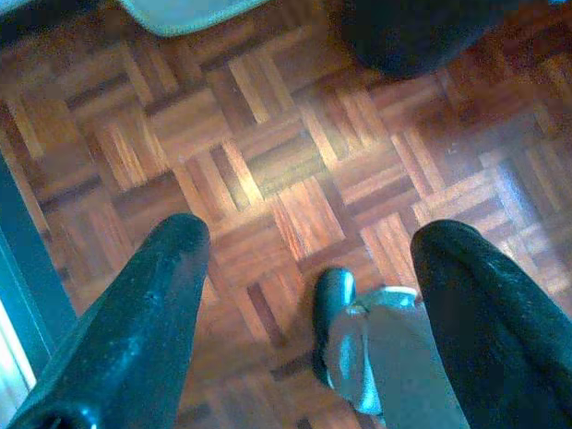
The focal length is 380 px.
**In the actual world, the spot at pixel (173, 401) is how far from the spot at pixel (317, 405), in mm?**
634 millimeters.

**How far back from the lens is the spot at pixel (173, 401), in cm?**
7.4 centimeters.

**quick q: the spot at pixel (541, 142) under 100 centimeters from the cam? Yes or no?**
Yes.

